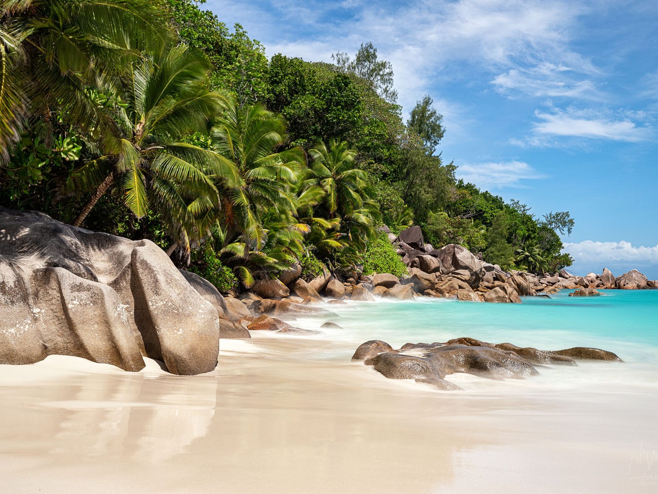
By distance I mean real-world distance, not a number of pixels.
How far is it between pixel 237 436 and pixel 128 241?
4749mm

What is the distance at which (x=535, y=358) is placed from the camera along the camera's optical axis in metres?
8.31

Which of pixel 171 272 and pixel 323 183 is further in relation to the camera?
pixel 323 183

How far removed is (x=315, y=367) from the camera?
7147 millimetres

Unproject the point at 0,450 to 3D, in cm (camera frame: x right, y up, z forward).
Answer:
(-186, -115, 275)

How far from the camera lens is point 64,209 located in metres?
11.2

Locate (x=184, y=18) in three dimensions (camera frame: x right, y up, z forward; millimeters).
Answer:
(-6028, 9529, 20223)

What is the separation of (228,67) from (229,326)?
15618 millimetres

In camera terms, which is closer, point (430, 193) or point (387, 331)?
point (387, 331)

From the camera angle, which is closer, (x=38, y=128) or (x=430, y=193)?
(x=38, y=128)

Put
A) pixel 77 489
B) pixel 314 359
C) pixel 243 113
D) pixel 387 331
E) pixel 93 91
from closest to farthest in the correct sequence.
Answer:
pixel 77 489, pixel 314 359, pixel 93 91, pixel 387 331, pixel 243 113

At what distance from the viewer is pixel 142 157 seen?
1156 centimetres

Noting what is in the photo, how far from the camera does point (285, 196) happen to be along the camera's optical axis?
58.9 ft

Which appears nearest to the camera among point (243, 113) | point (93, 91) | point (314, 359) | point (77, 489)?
point (77, 489)

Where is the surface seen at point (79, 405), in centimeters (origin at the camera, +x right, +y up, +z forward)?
(-197, -125, 383)

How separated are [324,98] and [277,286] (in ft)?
44.3

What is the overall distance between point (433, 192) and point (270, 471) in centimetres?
4074

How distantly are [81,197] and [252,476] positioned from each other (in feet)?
36.7

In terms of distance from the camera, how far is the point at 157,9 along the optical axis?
7792 mm

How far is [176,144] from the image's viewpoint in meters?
11.7

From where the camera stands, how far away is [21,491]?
7.50 ft

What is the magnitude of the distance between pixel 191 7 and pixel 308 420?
21310 mm

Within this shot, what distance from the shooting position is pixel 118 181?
11210mm
